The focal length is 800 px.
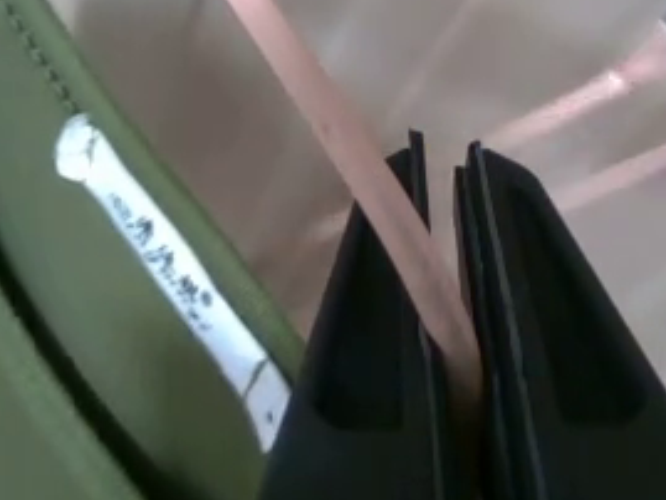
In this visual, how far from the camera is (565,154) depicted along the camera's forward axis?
28.69 inches

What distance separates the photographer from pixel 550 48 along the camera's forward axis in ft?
2.154

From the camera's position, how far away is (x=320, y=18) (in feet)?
2.308

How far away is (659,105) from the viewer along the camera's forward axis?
26.20 inches

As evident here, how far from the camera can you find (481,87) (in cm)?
71.5
